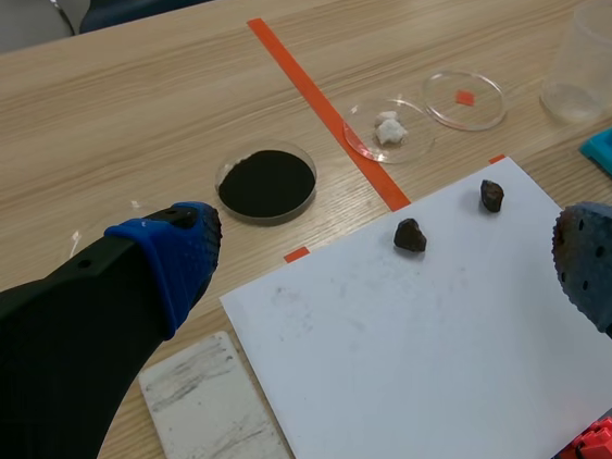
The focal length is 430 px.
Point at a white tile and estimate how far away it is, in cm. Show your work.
Pixel: (212, 414)
Edges: (162, 447), (263, 400)
Apparent size = √((263 - 162)² + (447 - 400)²) = 111 px
Real size ≈ 6.4 cm
Depth = focal length · real size / apparent size = 430 · 6.4 / 111 = 24.8 cm
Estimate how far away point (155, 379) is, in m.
0.274
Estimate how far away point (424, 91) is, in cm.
46.2
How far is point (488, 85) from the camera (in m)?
0.474
